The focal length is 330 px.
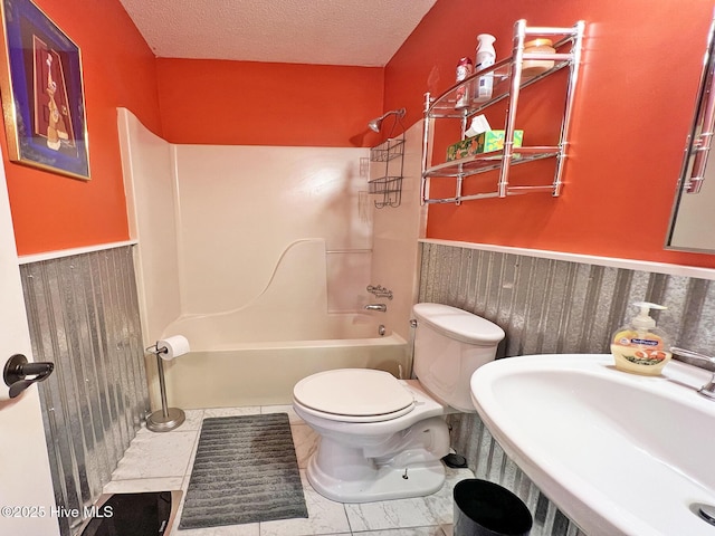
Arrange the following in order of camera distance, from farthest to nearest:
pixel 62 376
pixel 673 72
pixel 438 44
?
pixel 438 44
pixel 62 376
pixel 673 72

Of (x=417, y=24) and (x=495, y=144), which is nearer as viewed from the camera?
(x=495, y=144)

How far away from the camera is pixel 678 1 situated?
0.73m

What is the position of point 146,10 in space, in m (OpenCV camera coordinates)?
(-1.13, -1.39, 1.76)

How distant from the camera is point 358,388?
1.38 meters

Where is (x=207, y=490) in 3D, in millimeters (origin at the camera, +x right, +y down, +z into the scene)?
(-638, 946, 1393)

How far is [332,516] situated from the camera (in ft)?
4.25

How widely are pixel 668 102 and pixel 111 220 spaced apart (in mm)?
2026

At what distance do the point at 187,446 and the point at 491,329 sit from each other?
158 cm

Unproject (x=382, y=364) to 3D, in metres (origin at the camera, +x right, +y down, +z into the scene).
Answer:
(0.16, 0.60, 2.03)

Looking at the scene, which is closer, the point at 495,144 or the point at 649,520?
the point at 649,520

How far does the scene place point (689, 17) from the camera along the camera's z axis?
2.33 feet

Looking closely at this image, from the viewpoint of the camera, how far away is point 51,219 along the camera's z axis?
3.69 feet

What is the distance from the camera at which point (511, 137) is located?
38.0 inches

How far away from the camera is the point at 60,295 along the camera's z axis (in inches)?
44.8

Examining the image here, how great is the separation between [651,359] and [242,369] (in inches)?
72.8

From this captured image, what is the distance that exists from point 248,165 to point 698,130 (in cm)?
240

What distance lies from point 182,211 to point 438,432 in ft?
7.37

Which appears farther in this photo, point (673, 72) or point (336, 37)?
point (336, 37)

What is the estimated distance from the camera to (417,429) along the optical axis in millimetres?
1447

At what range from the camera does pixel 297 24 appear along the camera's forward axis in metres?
1.91

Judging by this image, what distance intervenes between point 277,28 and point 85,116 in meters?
1.20

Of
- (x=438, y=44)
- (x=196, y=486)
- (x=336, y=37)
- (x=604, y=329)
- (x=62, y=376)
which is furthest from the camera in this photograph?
(x=336, y=37)
